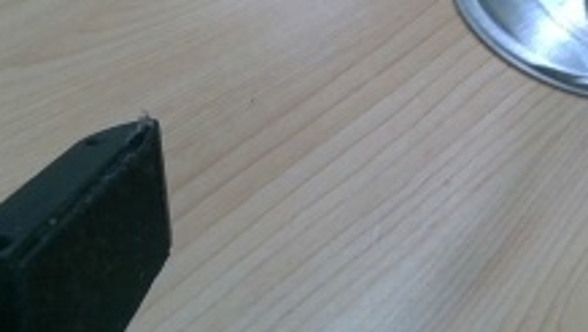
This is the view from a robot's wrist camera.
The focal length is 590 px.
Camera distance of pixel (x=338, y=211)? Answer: About 212mm
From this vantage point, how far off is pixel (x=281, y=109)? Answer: About 239mm
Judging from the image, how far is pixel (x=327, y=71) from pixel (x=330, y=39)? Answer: About 19mm
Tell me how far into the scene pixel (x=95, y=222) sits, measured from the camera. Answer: About 78mm
